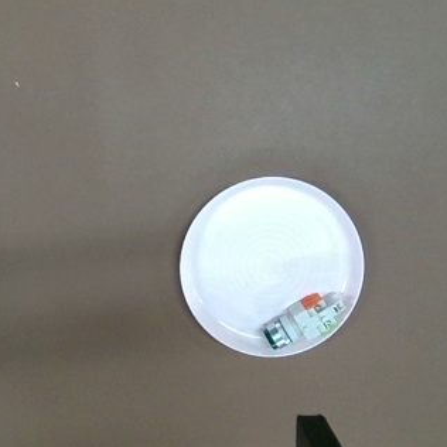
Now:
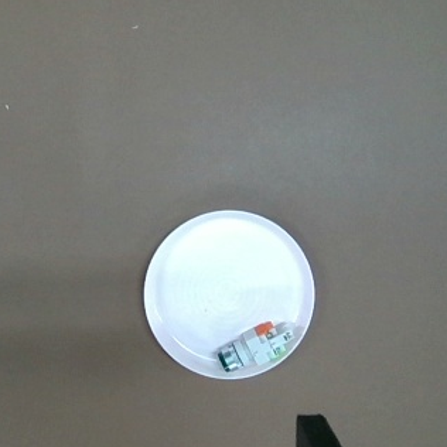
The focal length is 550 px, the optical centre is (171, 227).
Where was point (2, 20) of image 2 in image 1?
out of view
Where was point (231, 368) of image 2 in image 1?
[279, 345]
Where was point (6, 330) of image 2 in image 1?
[37, 321]
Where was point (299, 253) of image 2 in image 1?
[345, 218]
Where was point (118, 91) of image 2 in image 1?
[135, 56]
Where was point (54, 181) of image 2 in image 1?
[74, 160]
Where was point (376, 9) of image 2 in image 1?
out of view
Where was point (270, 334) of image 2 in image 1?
[319, 307]
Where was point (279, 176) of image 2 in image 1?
[317, 135]
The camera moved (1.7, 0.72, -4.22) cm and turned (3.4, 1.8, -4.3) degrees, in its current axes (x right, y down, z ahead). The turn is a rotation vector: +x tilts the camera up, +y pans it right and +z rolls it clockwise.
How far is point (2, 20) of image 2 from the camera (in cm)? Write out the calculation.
Same point in image 1: out of view, so can't triangulate
Depth by eye ~ 60.4 cm
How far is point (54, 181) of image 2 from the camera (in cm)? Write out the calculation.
Same point in image 1: (74, 160)
Lens distortion: small
Without the rotation = (74, 160) rotated by (-3.4, -1.8, 4.3) degrees = (61, 185)
Parallax in x = 61 - 54 = 7 px, too small to triangulate
Depth by eye ~ 61.2 cm
